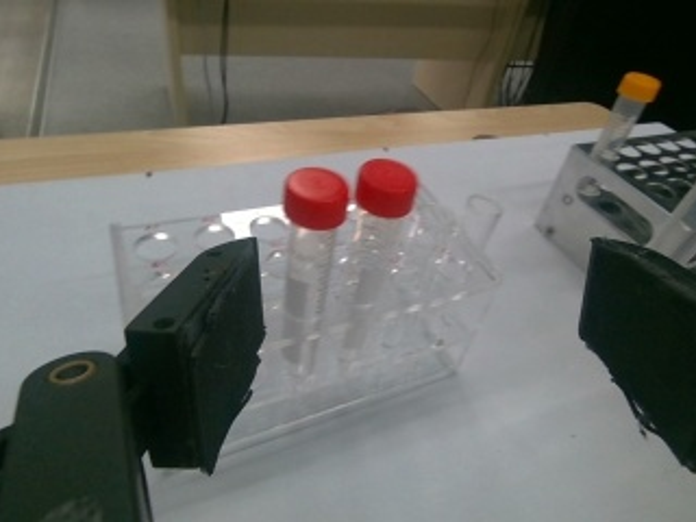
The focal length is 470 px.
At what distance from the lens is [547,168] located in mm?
447

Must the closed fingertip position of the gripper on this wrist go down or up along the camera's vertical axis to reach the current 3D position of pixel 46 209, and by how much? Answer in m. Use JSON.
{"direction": "up", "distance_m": 0.035}

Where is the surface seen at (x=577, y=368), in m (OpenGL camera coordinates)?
(0.135, -0.063, -0.270)

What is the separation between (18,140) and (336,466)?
38.0 centimetres

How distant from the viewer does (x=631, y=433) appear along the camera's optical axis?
24.2 centimetres

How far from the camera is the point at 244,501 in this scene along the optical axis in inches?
7.80

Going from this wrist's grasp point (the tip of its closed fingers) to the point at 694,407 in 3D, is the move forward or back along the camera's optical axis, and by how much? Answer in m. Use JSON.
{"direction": "back", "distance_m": 0.043}

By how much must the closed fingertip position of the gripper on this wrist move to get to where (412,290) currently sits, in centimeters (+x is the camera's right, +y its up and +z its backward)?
(1.2, -1.1, -9.2)

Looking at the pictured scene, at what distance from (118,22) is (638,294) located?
9.709 ft

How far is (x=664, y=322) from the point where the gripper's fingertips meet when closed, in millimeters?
52

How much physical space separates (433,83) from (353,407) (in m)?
2.16

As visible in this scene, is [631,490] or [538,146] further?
[538,146]

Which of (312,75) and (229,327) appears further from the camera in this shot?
(312,75)

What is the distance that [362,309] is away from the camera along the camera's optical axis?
19.0 centimetres

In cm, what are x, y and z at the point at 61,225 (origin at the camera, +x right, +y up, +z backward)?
(-17.9, 2.3, -30.5)

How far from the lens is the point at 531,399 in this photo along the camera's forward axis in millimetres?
251

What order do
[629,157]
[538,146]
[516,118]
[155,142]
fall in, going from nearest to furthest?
[629,157] < [155,142] < [538,146] < [516,118]

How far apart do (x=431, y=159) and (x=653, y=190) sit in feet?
0.61

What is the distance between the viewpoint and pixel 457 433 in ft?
0.76

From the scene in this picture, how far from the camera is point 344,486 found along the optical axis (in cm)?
20.7

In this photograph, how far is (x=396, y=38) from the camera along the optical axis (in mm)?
1587

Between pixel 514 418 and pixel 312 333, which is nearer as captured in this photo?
pixel 312 333

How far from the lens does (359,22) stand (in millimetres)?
1513

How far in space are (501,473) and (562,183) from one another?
0.21m

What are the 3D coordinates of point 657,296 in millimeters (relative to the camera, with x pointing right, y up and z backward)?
(52, -6, -77)

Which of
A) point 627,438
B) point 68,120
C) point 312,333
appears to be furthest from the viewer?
point 68,120

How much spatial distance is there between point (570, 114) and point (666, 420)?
0.63 metres
